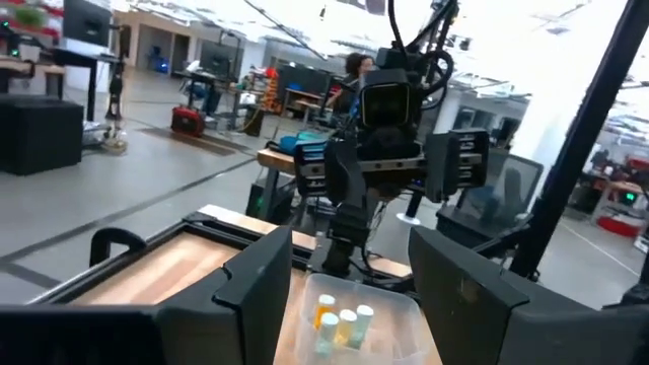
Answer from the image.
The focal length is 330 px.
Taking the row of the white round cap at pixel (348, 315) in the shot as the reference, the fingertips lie above it.
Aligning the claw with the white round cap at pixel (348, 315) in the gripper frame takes 2 centimeters right and 31 centimeters down.
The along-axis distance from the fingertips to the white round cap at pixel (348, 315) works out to 32 centimeters.
